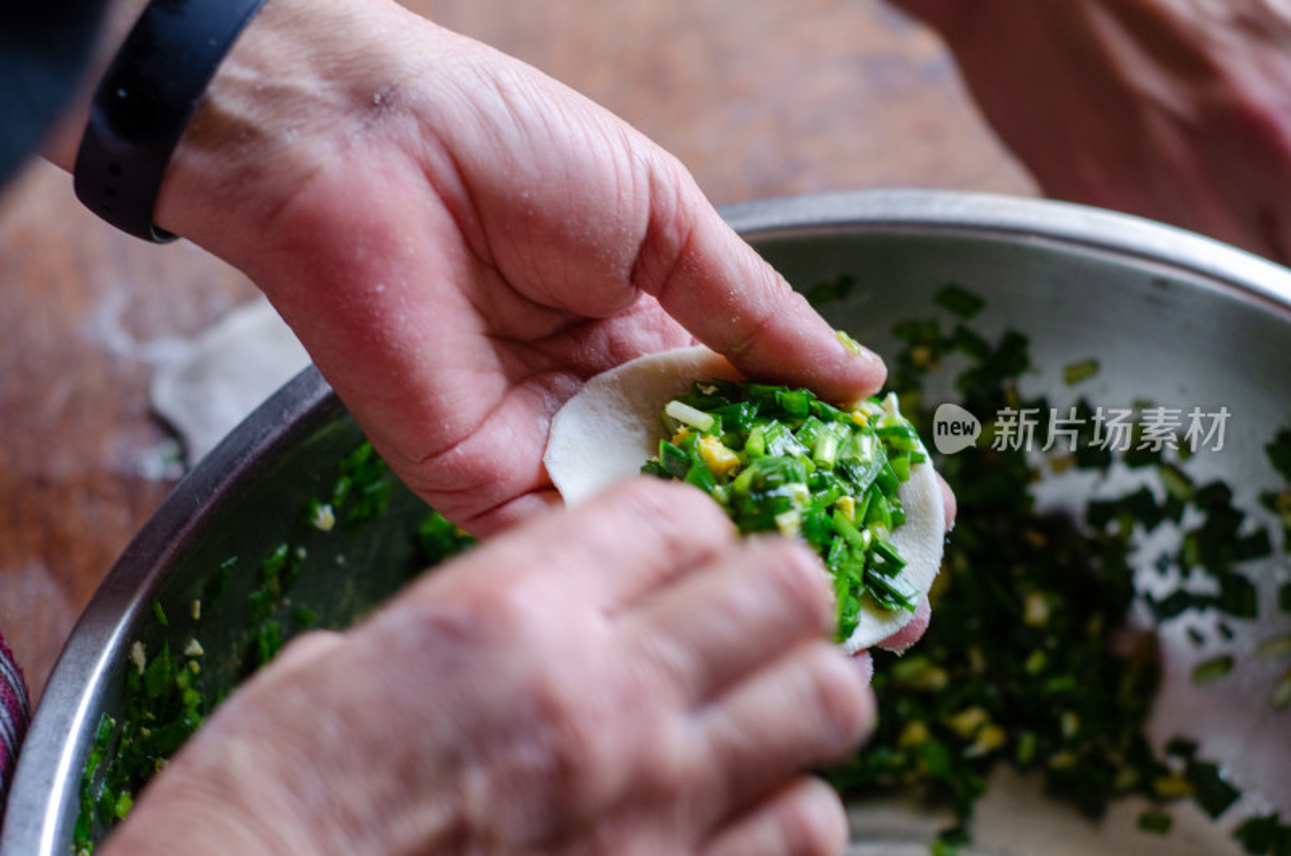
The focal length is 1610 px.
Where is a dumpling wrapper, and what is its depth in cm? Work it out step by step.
Pixel: (636, 433)
Opposite edges: (568, 401), (940, 562)
Size in pixels = √((940 − 568)² + (562 − 401)²) = 405 px
Real size ≈ 8.3 cm
Distance = focal length × real size / size in pixels = 1610 × 8.3 / 405 = 33.0 cm
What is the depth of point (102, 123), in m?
0.300
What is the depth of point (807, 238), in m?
0.368
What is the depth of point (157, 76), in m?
0.300
